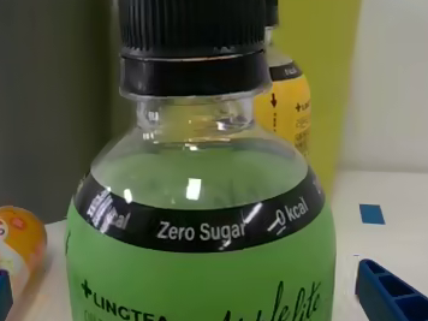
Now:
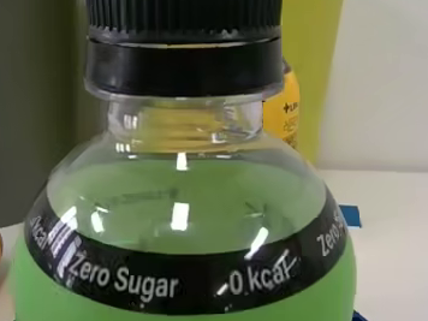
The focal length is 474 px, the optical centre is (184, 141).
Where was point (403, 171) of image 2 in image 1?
[426, 172]
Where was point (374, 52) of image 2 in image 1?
[394, 56]
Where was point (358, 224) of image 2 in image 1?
[381, 221]
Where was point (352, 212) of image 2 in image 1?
[375, 210]
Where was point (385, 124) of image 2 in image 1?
[407, 126]
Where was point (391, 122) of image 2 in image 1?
[413, 123]
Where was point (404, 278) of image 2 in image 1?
[422, 270]
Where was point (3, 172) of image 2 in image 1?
[45, 173]
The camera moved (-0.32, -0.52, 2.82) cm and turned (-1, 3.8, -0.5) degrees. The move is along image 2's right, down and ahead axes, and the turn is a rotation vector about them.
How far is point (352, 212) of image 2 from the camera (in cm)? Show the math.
In image 1: (375, 210)
Lens distortion: small
Without the rotation = (375, 210) rotated by (1, -3.8, 0.5) degrees = (338, 202)
Disparity in x = 338 - 352 = -14 px
Pixels from centre = 338 - 184 = 154 px
Depth = (focal length × move right - pixels from centre × move ahead) / disparity = (474 × (-0.32) - 154 × 2.82) / (-14) = (-151.68 - 434.28) / (-14) = -585.96 / (-14) = 41.9 cm
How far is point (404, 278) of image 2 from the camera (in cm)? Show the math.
In image 1: (422, 270)
Lens distortion: small
Without the rotation = (422, 270) rotated by (1, -3.8, 0.5) degrees = (382, 259)
Disparity in x = 382 - 404 = -22 px
Pixels from centre = 382 - 184 = 198 px
Depth = (focal length × move right - pixels from centre × move ahead) / disparity = (474 × (-0.32) - 198 × 2.82) / (-22) = (-151.68 - 558.36) / (-22) = -710.04 / (-22) = 32.3 cm
